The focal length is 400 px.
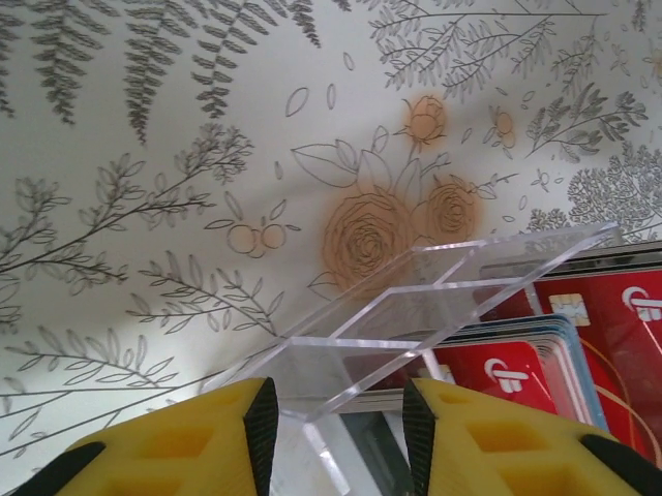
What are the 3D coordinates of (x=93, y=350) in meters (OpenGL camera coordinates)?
(-0.066, -0.028, -0.110)

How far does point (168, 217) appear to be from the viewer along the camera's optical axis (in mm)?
118

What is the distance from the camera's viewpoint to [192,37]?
4.73 inches

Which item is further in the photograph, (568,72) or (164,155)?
(568,72)

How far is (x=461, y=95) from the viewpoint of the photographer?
17.0cm

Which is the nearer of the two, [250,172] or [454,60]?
[250,172]

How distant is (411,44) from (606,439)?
146mm

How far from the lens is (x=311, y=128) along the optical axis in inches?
5.45

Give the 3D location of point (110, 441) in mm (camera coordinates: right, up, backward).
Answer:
(-35, -30, -63)

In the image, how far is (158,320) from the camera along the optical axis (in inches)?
4.63

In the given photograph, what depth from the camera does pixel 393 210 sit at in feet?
0.507

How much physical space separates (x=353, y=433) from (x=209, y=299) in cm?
5.8

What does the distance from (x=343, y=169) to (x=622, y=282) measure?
0.090 meters

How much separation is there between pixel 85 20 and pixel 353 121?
0.085 meters

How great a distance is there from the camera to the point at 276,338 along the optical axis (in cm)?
13.4

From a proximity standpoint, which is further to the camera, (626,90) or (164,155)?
(626,90)

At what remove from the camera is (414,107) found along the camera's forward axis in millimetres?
158
